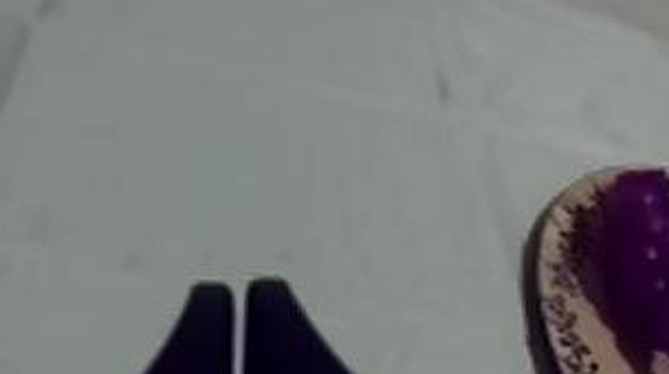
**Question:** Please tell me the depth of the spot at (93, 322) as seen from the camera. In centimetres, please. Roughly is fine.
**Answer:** 33 centimetres

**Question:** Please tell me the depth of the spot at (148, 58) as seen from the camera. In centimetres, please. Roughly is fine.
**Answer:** 47 centimetres

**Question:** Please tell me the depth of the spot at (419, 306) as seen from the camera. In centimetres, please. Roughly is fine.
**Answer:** 41 centimetres

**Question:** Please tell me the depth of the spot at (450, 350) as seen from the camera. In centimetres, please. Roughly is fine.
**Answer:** 40 centimetres

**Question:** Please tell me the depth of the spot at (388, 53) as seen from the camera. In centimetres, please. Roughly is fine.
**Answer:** 56 centimetres

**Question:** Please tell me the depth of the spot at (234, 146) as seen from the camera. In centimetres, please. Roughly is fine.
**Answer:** 45 centimetres

